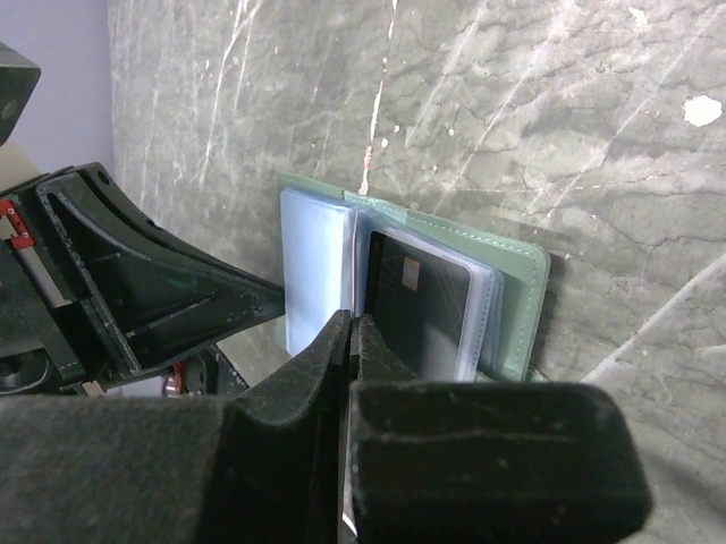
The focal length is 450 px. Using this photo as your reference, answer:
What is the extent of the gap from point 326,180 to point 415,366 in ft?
0.34

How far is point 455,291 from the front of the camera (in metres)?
0.15

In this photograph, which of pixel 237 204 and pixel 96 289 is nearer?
pixel 96 289

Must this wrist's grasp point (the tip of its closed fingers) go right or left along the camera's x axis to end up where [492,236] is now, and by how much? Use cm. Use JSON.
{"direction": "right", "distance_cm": 4.5}

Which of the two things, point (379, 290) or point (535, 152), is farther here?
point (379, 290)

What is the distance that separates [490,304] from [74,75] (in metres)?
0.61

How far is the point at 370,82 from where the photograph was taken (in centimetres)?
19.0

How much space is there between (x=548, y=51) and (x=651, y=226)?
0.06 m

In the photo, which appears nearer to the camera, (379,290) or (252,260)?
(379,290)

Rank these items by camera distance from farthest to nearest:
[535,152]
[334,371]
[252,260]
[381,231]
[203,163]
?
[203,163] → [252,260] → [381,231] → [535,152] → [334,371]

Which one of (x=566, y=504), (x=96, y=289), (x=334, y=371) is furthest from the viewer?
(x=96, y=289)

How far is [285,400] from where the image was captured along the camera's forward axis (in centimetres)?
7.7

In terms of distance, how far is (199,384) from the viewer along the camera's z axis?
14.93 inches

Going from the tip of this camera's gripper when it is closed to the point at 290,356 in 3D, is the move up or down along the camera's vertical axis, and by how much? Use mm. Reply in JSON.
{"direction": "down", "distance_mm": 37}

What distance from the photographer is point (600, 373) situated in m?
0.13

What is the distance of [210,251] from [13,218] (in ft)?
0.59

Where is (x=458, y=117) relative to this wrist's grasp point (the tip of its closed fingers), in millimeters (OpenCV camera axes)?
(34, -71, 8)

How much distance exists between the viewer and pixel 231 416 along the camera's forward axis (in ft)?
0.11

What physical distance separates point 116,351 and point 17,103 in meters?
0.12

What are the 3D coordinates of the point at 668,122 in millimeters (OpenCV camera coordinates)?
(74, -36, 110)

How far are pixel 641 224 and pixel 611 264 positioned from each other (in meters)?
0.01

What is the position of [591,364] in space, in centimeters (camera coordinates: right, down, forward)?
(6.5, 2.8, 13.1)

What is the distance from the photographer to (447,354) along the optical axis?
154mm

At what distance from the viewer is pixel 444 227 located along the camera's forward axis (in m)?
0.17

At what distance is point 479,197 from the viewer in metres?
0.15

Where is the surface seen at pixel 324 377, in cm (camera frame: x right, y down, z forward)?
(-0.9, 2.2, 9.0)

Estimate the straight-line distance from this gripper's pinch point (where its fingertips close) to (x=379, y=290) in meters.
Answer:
0.03
